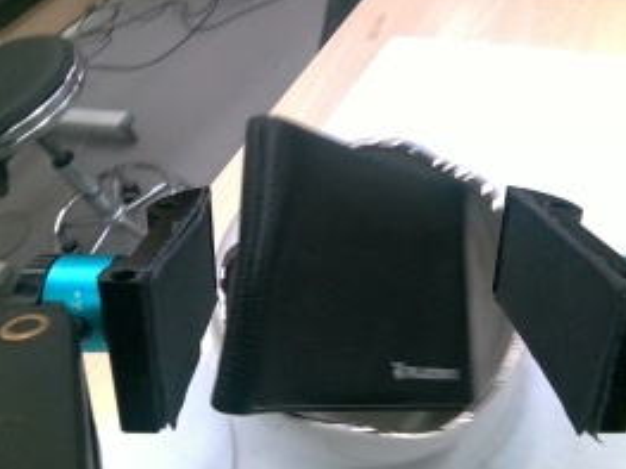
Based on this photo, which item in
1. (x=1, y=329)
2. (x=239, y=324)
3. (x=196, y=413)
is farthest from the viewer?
(x=196, y=413)

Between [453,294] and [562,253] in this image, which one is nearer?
[562,253]

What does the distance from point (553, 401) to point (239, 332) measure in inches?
6.56

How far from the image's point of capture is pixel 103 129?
1.587 m

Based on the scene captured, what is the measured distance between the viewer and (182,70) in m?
1.790

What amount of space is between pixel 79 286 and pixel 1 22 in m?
2.590

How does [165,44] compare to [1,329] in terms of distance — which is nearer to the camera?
[1,329]

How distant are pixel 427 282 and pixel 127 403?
6.15 inches

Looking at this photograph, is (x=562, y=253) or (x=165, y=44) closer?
(x=562, y=253)

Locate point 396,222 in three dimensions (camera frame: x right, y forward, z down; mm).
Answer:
(34, 210, -5)

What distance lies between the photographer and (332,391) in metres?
0.180

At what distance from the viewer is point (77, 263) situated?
87 millimetres

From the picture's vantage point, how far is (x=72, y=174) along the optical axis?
42.79 inches

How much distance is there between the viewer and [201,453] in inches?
10.66

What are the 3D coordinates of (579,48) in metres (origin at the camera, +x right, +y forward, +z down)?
(0.211, 0.403, -0.147)

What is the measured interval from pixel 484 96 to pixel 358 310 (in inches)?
10.19

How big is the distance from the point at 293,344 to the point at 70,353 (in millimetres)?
115

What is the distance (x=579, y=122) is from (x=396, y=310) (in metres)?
0.230

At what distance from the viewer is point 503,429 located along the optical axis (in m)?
0.240

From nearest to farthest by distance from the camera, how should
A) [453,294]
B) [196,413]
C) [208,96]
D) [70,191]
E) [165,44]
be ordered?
1. [453,294]
2. [196,413]
3. [70,191]
4. [208,96]
5. [165,44]

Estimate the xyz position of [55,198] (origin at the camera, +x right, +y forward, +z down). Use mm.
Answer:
(-759, 1518, -106)

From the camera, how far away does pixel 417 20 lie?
0.488 metres

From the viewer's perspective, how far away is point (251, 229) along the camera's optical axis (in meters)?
0.174
